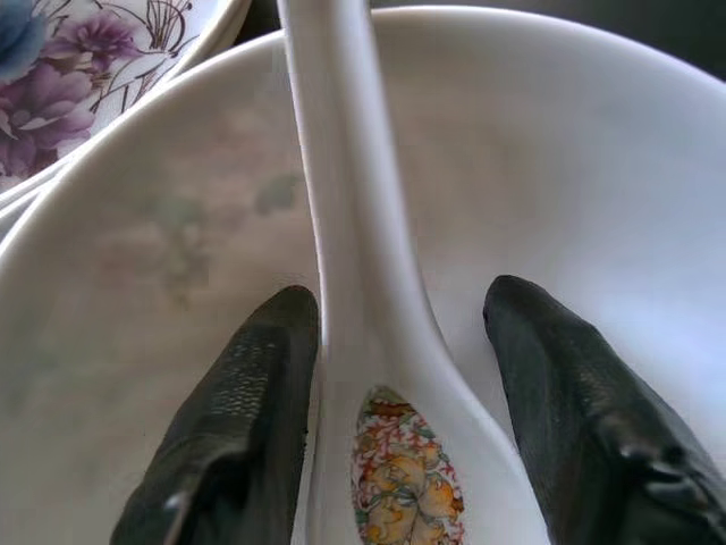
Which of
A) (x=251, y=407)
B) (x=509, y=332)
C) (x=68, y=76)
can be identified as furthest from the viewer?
(x=68, y=76)

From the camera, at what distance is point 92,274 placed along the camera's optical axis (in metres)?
0.094

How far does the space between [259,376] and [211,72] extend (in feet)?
0.205

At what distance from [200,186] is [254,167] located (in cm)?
1.2

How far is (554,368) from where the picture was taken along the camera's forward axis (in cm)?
6.8

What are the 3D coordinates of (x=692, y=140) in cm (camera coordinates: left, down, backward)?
(-6.4, -2.5, -8.8)

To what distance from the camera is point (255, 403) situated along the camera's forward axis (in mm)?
61

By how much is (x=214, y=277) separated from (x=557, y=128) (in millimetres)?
83

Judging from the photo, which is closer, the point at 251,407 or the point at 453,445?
the point at 251,407

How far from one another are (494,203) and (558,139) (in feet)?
0.062

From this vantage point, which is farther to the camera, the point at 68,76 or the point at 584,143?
the point at 68,76

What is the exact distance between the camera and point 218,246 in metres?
0.105

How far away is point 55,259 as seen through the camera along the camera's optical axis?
88 millimetres

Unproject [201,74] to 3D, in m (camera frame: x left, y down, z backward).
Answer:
(0.032, -0.038, -0.091)

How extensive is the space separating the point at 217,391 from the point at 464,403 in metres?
0.050

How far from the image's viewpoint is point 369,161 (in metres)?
0.088

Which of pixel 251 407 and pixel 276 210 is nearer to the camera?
pixel 251 407

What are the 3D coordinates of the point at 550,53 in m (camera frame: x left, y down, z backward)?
(-0.037, -0.041, -0.089)

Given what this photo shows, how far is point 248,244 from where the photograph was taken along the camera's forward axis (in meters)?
0.106

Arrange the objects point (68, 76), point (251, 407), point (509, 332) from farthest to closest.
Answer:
point (68, 76), point (509, 332), point (251, 407)

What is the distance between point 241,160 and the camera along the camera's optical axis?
99 millimetres

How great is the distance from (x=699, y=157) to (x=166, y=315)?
0.379ft

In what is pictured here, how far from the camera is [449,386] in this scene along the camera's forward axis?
0.091 meters
